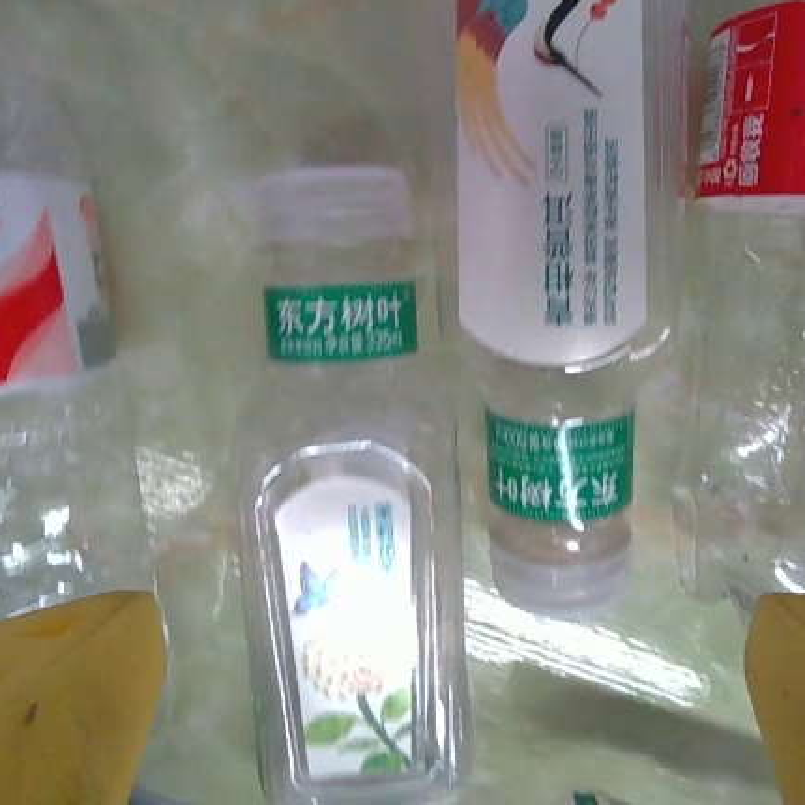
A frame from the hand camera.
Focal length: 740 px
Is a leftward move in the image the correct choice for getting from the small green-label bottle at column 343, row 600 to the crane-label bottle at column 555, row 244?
No.

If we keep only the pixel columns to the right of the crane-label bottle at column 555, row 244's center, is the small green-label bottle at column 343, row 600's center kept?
No.

